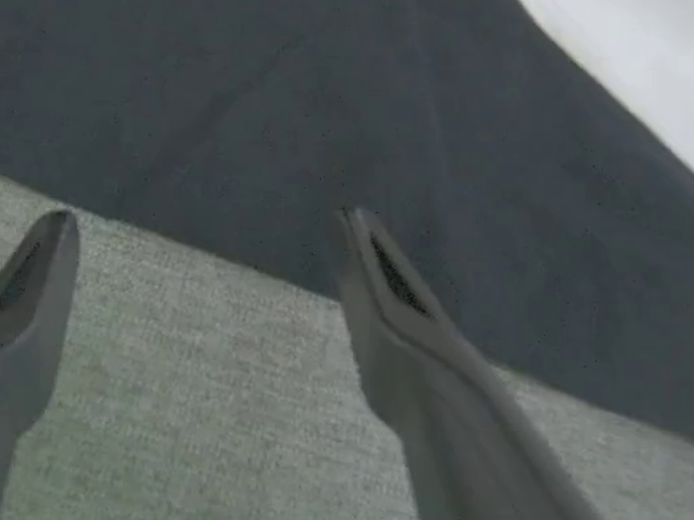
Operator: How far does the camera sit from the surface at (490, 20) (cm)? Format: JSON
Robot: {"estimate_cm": 17.3}
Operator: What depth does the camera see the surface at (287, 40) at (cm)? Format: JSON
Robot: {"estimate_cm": 14.9}
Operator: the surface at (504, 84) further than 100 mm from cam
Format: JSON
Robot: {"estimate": true}
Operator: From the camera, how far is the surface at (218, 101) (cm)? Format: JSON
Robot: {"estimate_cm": 13.9}
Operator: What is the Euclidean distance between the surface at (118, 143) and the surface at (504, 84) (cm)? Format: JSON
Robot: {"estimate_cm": 9.6}
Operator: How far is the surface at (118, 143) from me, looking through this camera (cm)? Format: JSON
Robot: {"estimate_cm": 12.8}
